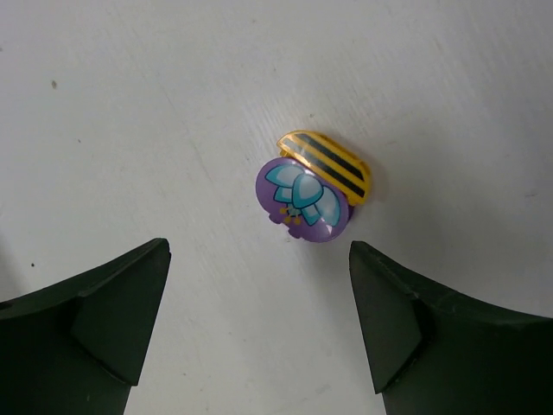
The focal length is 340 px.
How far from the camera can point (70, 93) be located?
0.295m

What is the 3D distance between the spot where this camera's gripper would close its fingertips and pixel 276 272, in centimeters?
11.2

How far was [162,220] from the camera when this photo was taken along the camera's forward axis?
0.931ft

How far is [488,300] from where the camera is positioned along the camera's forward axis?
211 mm

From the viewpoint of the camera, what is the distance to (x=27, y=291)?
35.9 centimetres

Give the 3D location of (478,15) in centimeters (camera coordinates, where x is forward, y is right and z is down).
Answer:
(18.9, 11.7, -11.0)

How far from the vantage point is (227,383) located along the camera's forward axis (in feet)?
0.950

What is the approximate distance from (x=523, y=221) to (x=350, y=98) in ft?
0.418

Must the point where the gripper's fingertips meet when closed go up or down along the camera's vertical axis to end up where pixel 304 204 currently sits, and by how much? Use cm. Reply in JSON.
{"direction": "up", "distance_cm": 2.1}

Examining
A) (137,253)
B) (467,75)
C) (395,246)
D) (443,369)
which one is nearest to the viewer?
(443,369)

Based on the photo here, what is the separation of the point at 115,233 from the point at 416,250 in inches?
9.82

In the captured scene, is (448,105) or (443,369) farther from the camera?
(448,105)

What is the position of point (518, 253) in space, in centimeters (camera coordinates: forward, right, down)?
(20.1, 14.9, 2.6)

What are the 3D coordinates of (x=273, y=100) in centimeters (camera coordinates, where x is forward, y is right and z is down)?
(23.6, 0.2, -7.7)

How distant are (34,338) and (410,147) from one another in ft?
0.684

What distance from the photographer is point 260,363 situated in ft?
0.903

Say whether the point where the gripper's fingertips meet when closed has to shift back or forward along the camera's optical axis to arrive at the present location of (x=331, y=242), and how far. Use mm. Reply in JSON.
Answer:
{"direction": "forward", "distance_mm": 89}

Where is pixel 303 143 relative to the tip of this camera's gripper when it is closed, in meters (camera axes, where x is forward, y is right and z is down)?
(0.054, 0.025, -0.057)

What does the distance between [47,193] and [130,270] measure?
0.273 metres

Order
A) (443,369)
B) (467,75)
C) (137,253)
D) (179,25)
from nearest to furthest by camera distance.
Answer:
(443,369) → (137,253) → (467,75) → (179,25)

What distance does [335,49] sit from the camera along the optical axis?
0.217m

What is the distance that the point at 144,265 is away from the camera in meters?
0.124

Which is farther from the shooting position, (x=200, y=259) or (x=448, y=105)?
(x=200, y=259)

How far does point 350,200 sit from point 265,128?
0.272 ft

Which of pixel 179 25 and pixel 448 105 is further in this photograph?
pixel 179 25

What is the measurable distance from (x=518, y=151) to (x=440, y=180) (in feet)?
0.142

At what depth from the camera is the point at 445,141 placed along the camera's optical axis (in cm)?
20.5
